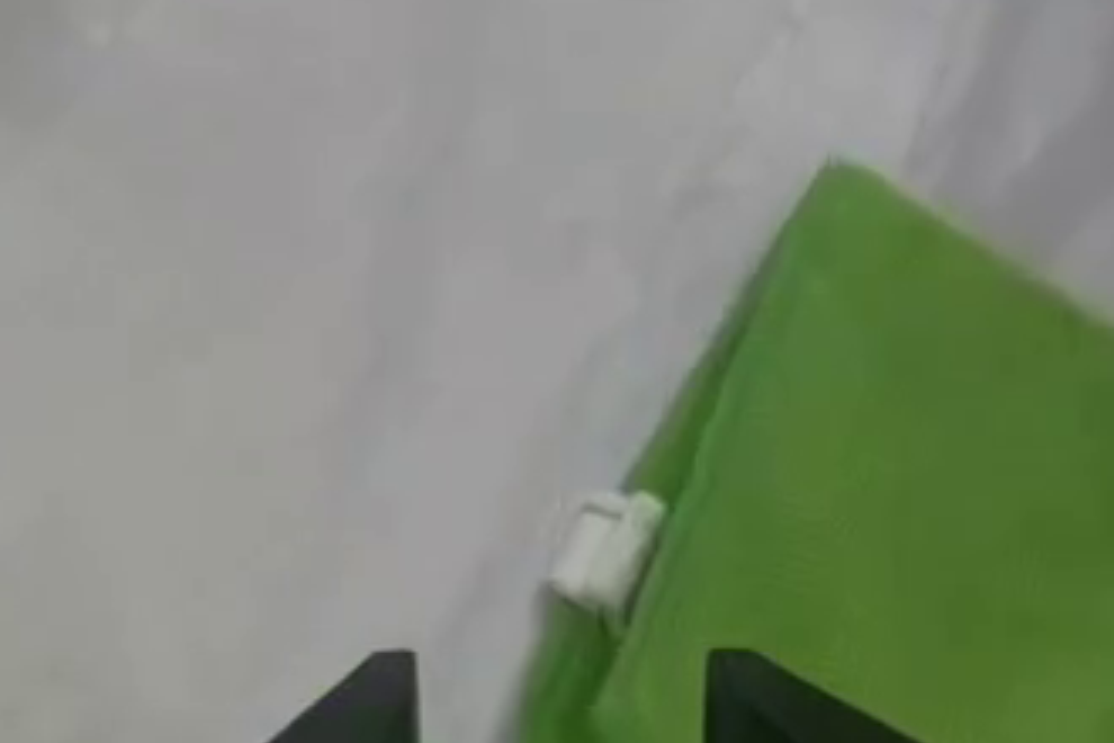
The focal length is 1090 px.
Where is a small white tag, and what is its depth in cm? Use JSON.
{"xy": [605, 548], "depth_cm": 18.9}
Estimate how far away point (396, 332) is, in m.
0.20
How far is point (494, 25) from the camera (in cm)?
24.5
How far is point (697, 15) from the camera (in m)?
0.26
